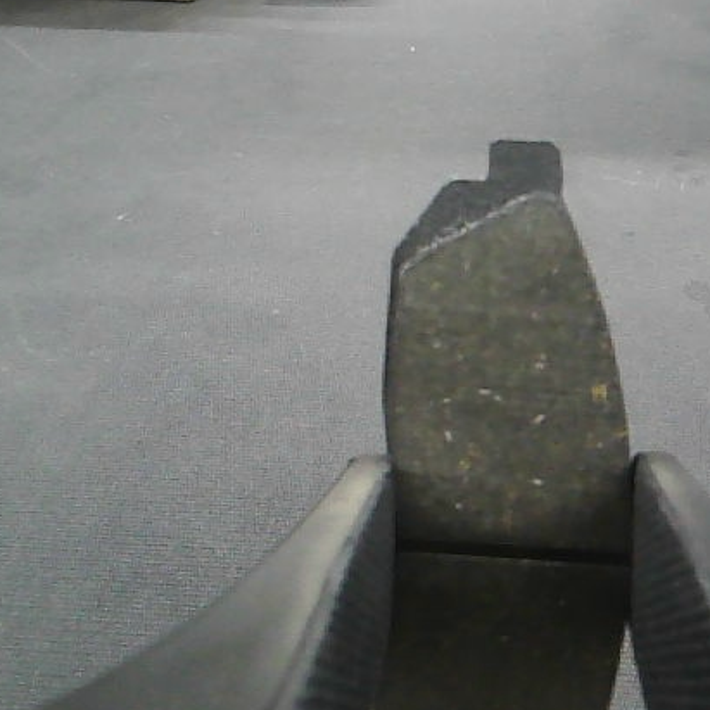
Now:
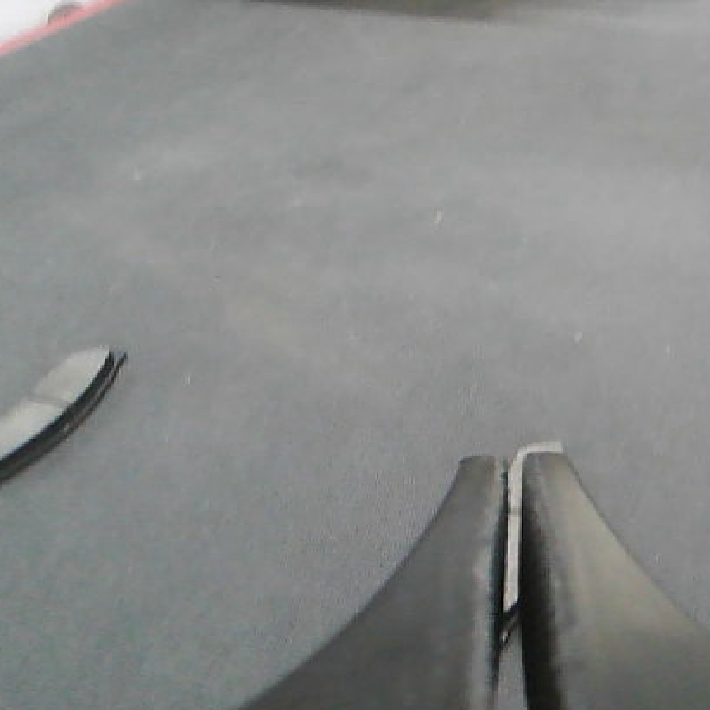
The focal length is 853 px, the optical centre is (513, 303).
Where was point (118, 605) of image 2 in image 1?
out of view
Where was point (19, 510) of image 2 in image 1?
out of view
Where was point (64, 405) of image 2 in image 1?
out of view
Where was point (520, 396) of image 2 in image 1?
[218, 372]
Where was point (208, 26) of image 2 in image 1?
out of view
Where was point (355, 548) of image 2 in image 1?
[37, 545]
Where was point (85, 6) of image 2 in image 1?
out of view
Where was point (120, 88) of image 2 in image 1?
out of view
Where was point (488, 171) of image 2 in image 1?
[174, 170]
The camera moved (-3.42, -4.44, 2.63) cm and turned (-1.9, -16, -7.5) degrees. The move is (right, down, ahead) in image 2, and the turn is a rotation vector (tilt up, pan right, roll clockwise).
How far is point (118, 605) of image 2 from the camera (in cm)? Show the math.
Match in image 1: out of view, so can't triangulate
Depth by eye: about 39.7 cm
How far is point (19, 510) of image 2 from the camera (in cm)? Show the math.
Match in image 1: out of view, so can't triangulate
Depth by eye: about 44.5 cm
